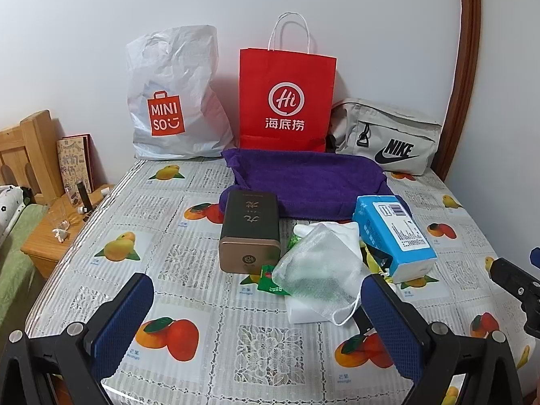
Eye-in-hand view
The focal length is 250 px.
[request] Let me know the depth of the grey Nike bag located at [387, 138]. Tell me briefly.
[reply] Maybe 57.9 centimetres.
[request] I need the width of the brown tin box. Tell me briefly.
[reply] I'd put it at 7.8 centimetres.
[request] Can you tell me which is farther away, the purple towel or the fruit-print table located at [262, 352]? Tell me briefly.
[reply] The purple towel.
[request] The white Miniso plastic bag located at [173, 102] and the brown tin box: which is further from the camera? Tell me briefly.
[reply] The white Miniso plastic bag sits farther back.
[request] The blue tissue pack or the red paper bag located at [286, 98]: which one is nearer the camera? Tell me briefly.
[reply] Looks like the blue tissue pack.
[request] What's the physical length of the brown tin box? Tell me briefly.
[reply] 13.1 centimetres.
